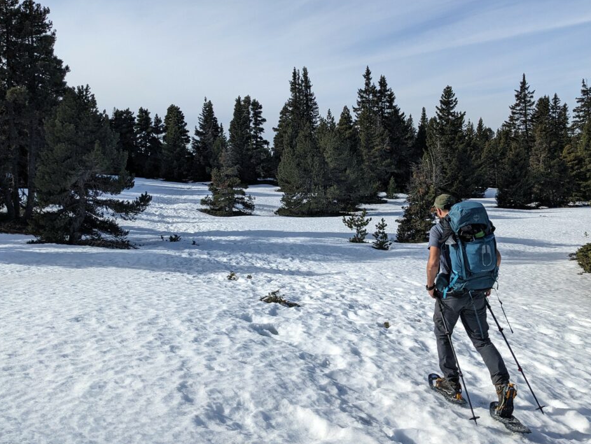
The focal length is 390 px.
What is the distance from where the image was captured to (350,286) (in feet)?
35.9

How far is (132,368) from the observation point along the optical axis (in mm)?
5062

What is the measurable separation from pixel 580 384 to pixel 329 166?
33.5m

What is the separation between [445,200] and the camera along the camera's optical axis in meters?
4.45

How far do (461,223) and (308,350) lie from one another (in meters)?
3.29

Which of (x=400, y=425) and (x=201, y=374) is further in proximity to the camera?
(x=201, y=374)

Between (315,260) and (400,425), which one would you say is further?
(315,260)

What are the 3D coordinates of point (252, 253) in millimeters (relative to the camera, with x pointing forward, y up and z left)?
(16738, -1329, 1777)

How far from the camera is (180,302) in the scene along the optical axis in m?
8.60

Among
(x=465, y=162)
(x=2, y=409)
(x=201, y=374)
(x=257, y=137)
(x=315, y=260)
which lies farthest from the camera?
(x=257, y=137)

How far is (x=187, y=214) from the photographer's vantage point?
3429 centimetres

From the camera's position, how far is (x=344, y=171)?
3913 centimetres

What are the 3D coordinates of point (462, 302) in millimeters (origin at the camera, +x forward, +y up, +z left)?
(4143, -859, -1805)

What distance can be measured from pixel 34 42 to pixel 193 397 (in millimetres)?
24530

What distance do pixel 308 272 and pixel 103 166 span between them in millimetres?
9781

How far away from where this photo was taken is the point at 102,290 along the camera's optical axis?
9810 millimetres

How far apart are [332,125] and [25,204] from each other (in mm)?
41657

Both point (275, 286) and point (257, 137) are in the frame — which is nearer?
point (275, 286)

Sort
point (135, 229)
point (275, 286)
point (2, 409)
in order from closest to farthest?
1. point (2, 409)
2. point (275, 286)
3. point (135, 229)

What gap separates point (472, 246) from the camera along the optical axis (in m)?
3.95

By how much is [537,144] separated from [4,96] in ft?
180

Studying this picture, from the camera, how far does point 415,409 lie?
4326 mm

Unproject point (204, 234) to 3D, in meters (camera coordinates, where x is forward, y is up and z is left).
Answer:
(23.38, -0.72, 5.32)
